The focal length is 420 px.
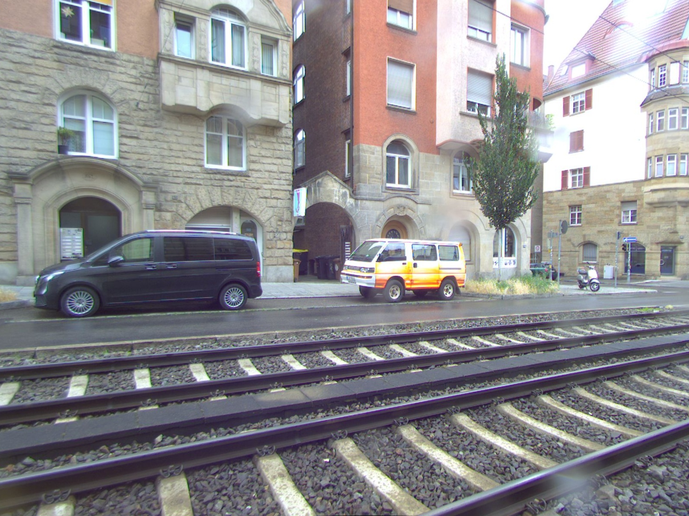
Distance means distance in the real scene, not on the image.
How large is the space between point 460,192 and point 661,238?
21499 mm

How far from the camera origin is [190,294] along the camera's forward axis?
1037cm

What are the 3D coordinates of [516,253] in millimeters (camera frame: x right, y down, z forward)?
(9409, -234, 22643)

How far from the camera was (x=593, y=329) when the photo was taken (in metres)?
9.24

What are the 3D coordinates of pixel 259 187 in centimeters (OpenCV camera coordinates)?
(-312, -249, 1587)

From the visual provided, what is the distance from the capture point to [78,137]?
13902mm

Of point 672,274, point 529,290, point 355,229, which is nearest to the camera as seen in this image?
point 529,290

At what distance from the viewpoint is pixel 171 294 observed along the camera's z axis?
33.6 ft

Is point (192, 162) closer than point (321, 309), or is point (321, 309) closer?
point (321, 309)

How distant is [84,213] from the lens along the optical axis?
1390 cm

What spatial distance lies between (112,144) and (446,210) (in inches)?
543

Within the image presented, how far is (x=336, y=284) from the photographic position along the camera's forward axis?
52.5 ft

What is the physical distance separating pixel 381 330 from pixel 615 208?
34284 mm

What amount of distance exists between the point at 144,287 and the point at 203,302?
194 centimetres

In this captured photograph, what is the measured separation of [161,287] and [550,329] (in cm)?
886

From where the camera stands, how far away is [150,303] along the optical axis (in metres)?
11.1

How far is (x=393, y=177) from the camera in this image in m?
19.0

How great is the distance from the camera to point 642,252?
3211 cm

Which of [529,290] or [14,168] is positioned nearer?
[14,168]

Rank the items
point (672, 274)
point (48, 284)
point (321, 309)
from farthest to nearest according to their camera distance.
point (672, 274) > point (321, 309) > point (48, 284)

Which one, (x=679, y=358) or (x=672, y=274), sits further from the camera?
(x=672, y=274)

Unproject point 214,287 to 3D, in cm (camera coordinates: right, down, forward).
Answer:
(-320, 70, 1069)

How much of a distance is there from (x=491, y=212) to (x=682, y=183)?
78.1ft
